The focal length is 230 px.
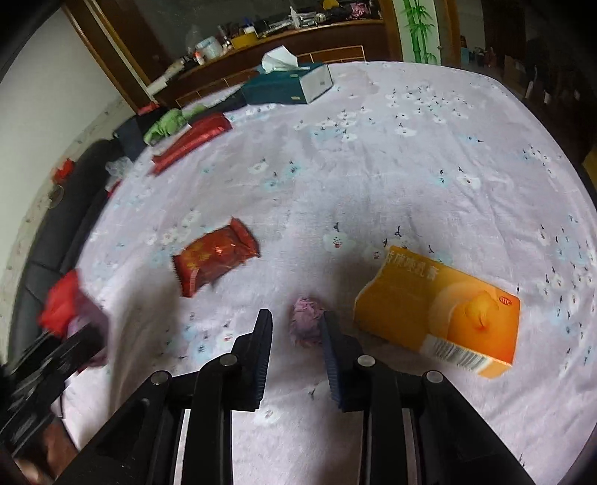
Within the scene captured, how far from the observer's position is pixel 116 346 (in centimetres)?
19.8

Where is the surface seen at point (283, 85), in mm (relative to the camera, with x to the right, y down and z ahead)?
(-18, -274, 289)

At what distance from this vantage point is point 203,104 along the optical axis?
1.570ft

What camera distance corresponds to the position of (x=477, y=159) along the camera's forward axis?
0.555 feet

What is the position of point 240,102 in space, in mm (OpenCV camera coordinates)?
(-107, -307, 369)

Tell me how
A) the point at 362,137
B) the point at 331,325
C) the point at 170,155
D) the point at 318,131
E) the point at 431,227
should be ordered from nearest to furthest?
the point at 331,325 < the point at 431,227 < the point at 362,137 < the point at 318,131 < the point at 170,155

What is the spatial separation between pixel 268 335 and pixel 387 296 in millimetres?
69

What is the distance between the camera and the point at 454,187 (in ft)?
0.540

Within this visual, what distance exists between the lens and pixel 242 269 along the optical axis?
0.192m

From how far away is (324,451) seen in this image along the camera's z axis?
10.6cm

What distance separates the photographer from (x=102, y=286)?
262 millimetres

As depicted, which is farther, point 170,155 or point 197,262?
point 170,155

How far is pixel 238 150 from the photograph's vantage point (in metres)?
0.291

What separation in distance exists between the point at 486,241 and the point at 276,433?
210 millimetres

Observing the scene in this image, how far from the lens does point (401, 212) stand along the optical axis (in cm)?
17.1

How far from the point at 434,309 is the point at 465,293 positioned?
2.3 centimetres

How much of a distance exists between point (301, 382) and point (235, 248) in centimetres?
11.4

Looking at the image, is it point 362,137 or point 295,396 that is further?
point 362,137

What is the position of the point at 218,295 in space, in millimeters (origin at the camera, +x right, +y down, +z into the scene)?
(-65, 32, 187)

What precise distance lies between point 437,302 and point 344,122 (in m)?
0.248

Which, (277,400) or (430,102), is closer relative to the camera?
(277,400)

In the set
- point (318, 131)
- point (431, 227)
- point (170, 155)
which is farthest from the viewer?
point (170, 155)
